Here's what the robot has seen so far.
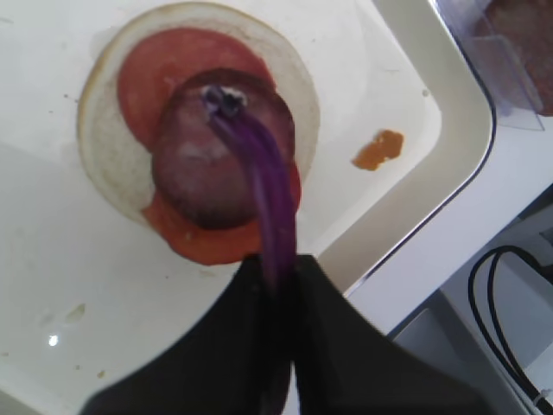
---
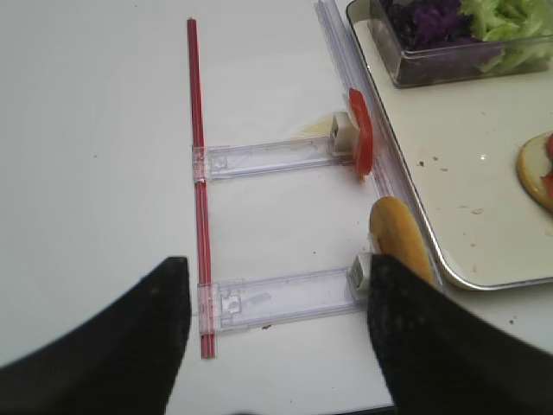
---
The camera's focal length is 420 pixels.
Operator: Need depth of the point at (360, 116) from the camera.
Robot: Roughly 364 mm.
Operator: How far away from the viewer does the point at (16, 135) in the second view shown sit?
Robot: Roughly 430 mm.
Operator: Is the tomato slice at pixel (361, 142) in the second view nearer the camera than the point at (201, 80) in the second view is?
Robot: Yes.
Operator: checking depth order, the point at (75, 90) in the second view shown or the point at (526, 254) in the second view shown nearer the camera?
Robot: The point at (526, 254) in the second view shown.
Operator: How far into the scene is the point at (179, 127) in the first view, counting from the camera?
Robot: Roughly 139 mm.
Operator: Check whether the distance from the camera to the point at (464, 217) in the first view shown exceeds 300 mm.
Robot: No.
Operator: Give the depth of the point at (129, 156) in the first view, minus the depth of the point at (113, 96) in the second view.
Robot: -299 mm.
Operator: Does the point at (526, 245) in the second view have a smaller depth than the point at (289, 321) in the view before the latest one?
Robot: No.
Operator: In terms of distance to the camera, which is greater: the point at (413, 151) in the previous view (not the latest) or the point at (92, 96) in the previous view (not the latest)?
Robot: The point at (413, 151) in the previous view (not the latest).
